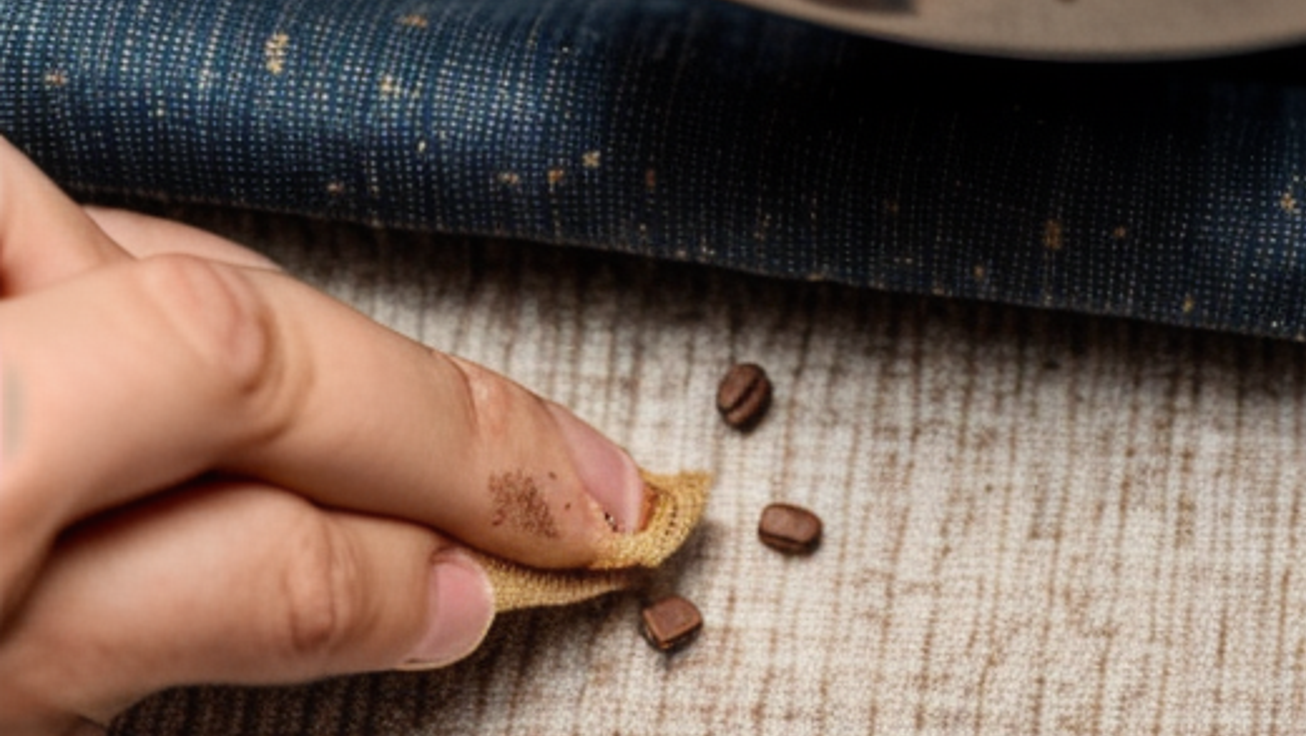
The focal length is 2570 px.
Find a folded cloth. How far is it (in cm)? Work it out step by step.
Location: (619, 556)
Edges: (498, 609), (706, 501)
Apparent size = √((706 − 498)² + (609 − 501)²) = 234 px
Physical size ≈ 2.6 cm
Distance = focal length × physical size / apparent size = 2570 × 2.6 / 234 = 28.6 cm
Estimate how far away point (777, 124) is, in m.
0.284
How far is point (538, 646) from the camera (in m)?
0.296
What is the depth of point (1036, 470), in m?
0.301
